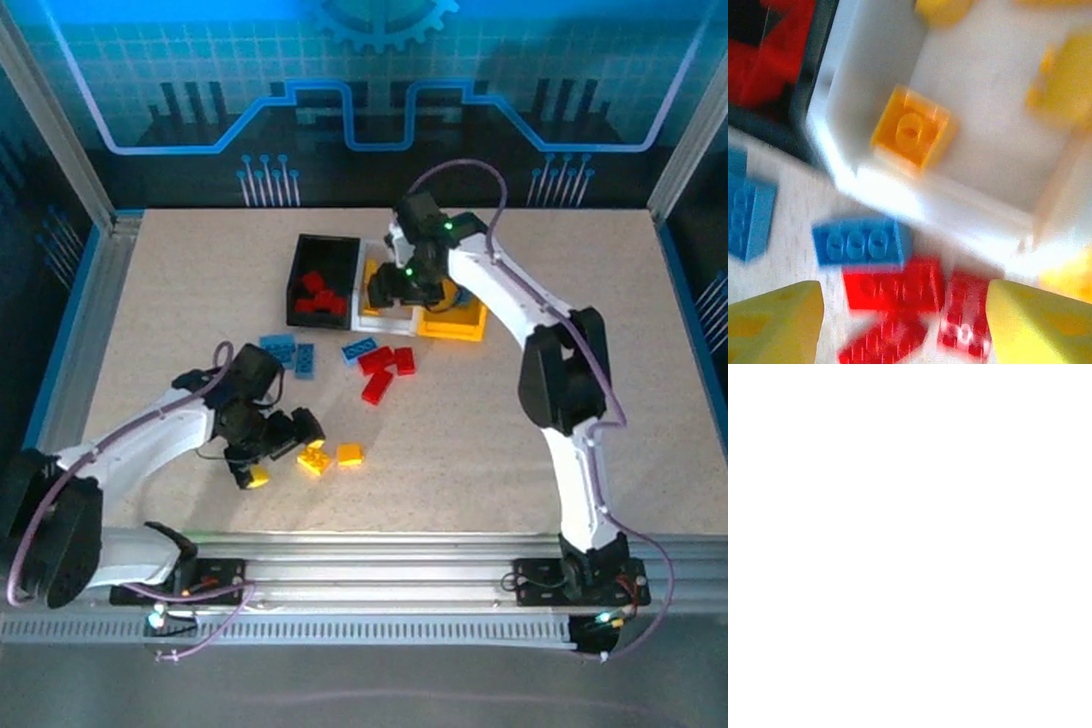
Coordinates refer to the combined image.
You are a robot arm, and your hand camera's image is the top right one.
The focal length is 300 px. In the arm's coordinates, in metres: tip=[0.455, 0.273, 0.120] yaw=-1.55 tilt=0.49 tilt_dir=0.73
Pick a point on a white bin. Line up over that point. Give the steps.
White bin: at (857, 76)
Going straight down, the gripper lands at: (946, 236)
Offset right in the picture ≈ -0.031 m
Offset up in the picture ≈ 0.078 m
Picture right, in the arm's axes = (cos(yaw), sin(yaw)) = (cos(-1.55), sin(-1.55)) = (0.021, -1.000)
Picture up, in the arm's axes = (-sin(yaw), cos(yaw)) = (1.000, 0.021)
Move = offset right × picture right + offset up × picture up = -0.031 × (0.021, -1.000) + 0.078 × (1.000, 0.021) = (0.077, 0.033) m
New position = tip + move = (0.455, 0.273) + (0.077, 0.033) = (0.532, 0.306) m
Length of the move = √(0.077² + 0.033²) = 0.084 m
Lined up before the move (within 0.02 m)? 0.084 ≥ 0.02, so no
